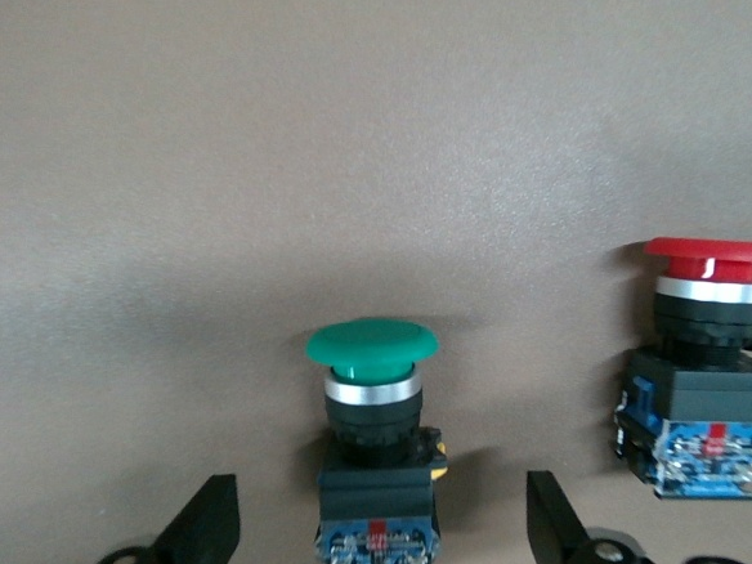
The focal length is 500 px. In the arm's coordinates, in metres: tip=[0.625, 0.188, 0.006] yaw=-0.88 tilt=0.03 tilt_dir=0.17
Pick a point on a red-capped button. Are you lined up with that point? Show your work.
Red-capped button: pixel (697, 259)
Spot straight below the gripper: (382, 482)
Offset right in the picture ≈ 0.093 m
Offset up in the picture ≈ 0.072 m
Picture right, in the arm's axes = (cos(yaw), sin(yaw)) = (cos(-0.88), sin(-0.88)) = (0.637, -0.771)
Picture up, in the arm's axes = (-sin(yaw), cos(yaw)) = (0.771, 0.637)
Move = offset right × picture right + offset up × picture up = 0.093 × (0.637, -0.771) + 0.072 × (0.771, 0.637) = (0.115, -0.026) m
Target = tip + move = (0.625, 0.188) + (0.115, -0.026) = (0.740, 0.162) m
Distance to move = √(0.115² + (-0.026)²) = 0.118 m
Lined up (within 0.02 m)? 0.118 ≥ 0.02, so no
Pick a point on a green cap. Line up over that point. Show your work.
Green cap: pixel (370, 350)
Spot straight below the gripper: (382, 482)
Offset right in the picture ≈ -0.002 m
Offset up in the picture ≈ 0.048 m
Picture right, in the arm's axes = (cos(yaw), sin(yaw)) = (cos(-0.88), sin(-0.88)) = (0.637, -0.771)
Picture up, in the arm's axes = (-sin(yaw), cos(yaw)) = (0.771, 0.637)
Move = offset right × picture right + offset up × picture up = -0.002 × (0.637, -0.771) + 0.048 × (0.771, 0.637) = (0.036, 0.032) m
Target = tip + move = (0.625, 0.188) + (0.036, 0.032) = (0.661, 0.220) m
Distance to move = √(0.036² + 0.032²) = 0.048 m
Already lined up (within 0.02 m)? 0.048 ≥ 0.02, so no
